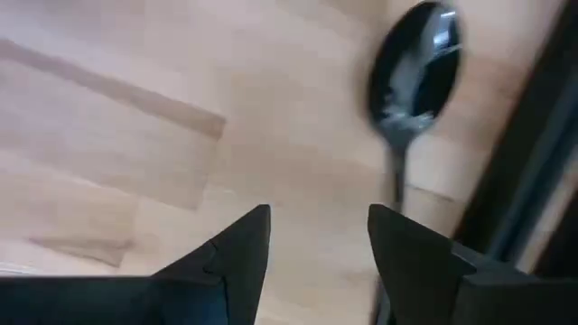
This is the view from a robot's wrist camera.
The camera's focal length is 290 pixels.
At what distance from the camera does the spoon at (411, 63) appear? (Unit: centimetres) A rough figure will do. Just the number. 12
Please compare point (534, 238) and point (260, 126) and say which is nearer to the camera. point (260, 126)
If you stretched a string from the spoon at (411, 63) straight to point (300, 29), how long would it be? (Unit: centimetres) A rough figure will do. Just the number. 5
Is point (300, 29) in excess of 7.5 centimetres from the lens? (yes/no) yes
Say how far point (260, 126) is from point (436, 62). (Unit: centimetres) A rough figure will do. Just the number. 8
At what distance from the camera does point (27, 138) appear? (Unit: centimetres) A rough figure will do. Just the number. 12
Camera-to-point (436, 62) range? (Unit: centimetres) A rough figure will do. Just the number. 12
